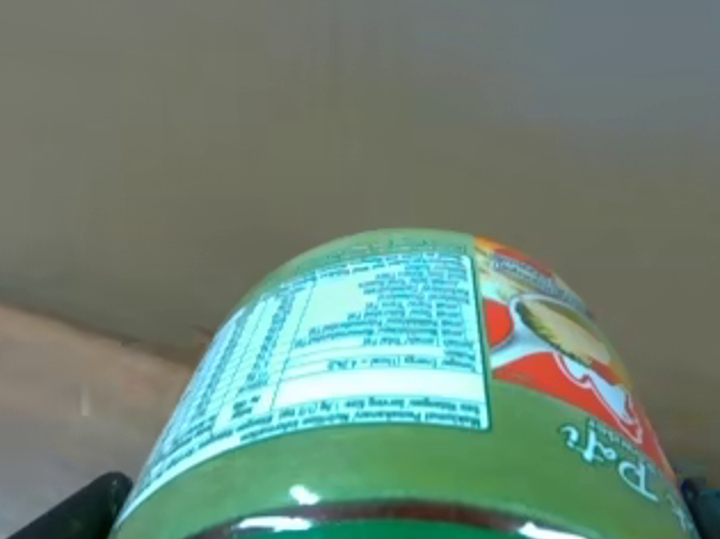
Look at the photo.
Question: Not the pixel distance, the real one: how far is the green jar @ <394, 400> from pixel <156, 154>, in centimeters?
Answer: 22.6

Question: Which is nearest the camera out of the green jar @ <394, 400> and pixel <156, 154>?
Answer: green jar @ <394, 400>

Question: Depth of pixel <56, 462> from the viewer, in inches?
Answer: 11.4

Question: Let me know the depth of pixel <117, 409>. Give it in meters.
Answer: 0.308

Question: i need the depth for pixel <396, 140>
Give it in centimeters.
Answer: 23.0

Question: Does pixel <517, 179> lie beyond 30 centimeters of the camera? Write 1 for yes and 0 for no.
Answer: 0

